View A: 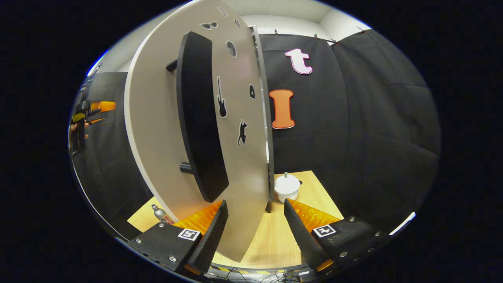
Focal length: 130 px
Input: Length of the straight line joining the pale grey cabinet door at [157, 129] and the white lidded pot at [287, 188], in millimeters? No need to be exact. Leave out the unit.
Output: 590
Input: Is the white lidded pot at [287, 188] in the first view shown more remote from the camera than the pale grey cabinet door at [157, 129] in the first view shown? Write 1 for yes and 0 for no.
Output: 1
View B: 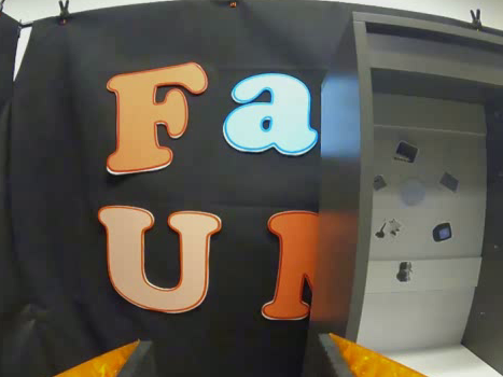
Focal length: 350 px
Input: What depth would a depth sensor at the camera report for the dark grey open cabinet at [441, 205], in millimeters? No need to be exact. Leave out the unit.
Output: 635
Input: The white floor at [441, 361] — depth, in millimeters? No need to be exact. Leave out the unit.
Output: 546
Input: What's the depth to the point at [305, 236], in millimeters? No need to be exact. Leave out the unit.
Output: 795
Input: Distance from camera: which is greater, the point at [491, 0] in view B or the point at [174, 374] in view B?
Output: point at [491, 0] in view B
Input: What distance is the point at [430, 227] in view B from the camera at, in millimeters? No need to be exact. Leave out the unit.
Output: 634
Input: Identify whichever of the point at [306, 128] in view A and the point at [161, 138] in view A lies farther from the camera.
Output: point at [306, 128] in view A
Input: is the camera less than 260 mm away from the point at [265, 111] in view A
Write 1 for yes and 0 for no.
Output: 0
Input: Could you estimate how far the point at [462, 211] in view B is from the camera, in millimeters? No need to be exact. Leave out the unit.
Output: 630
